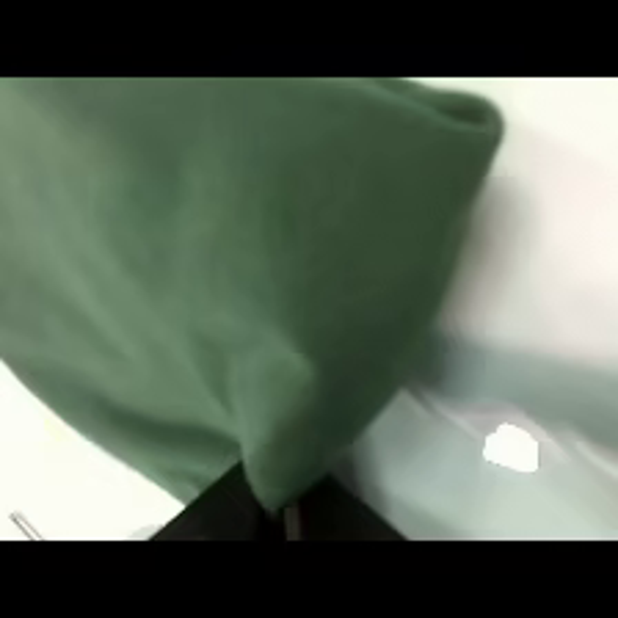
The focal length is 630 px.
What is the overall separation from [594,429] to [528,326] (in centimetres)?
2.5

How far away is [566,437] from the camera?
13.8 cm

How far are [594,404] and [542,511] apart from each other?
0.036 metres

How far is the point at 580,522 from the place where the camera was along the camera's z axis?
144mm

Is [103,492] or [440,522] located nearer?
[440,522]

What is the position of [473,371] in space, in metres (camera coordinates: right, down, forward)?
(0.049, 0.007, 0.151)

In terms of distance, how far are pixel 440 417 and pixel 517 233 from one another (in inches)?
2.25

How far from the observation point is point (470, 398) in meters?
0.155

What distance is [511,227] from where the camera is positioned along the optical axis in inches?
5.02

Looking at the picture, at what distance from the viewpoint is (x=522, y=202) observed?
123mm

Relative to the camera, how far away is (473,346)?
5.81 inches

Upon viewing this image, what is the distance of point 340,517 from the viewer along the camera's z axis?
14.2 centimetres

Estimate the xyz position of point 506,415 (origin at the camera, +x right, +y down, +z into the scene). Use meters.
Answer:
(0.056, 0.017, 0.149)

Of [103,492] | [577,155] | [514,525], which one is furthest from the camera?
[103,492]

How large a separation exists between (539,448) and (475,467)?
0.072ft

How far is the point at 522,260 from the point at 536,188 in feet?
0.050

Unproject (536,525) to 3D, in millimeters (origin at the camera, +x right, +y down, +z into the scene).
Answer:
(66, 45, 155)

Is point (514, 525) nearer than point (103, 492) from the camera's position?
Yes

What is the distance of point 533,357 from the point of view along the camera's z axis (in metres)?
0.136

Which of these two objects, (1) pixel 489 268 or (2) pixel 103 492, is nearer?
(1) pixel 489 268

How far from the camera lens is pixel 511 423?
0.148m

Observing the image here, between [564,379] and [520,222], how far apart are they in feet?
0.113

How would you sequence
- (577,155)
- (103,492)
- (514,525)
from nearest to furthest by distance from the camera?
(577,155), (514,525), (103,492)
